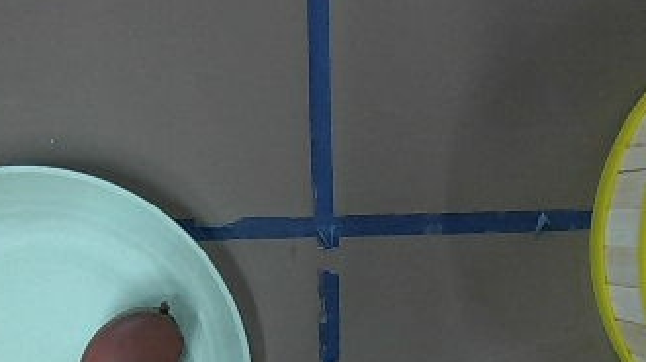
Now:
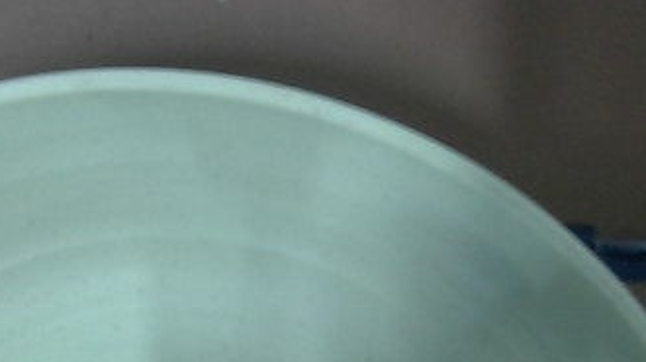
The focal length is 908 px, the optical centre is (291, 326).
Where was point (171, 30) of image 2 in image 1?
[38, 155]
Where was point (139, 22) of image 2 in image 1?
[27, 152]
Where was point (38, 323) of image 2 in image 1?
out of view
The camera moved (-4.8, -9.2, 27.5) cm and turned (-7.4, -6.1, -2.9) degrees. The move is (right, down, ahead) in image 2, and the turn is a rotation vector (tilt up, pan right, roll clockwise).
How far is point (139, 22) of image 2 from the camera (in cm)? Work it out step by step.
Match in image 1: (27, 152)
Lens distortion: small
With the camera's turn undone = (27, 152) rotated by (7.4, 6.1, 2.9) degrees = (134, 22)
Shift in x = 134 - 139 = -5 px, too small to triangulate
Depth ~ 15.5 cm
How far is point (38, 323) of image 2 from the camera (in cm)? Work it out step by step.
Match in image 1: out of view, so can't triangulate
Depth ~ 16.0 cm
